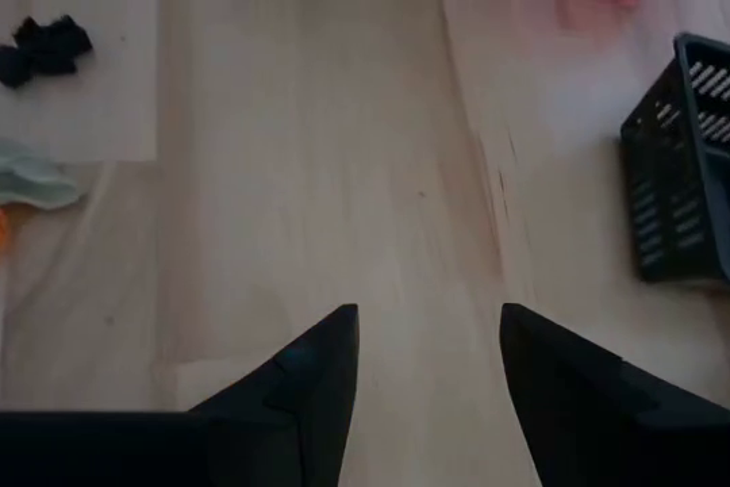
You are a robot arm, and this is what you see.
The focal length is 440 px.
(1) Does pointing the jaws straight at the black slotted basket seen at (719, 126) require an upward or a downward shift in the gripper camera image?
Solution: up
(2) Teleop check — nudging the hand 8 cm forward, would it still be short of the black slotted basket seen at (719, 126)?
Solution: yes
(3) Can you see if the black slotted basket seen at (719, 126) is left of the fingertips?
Solution: no
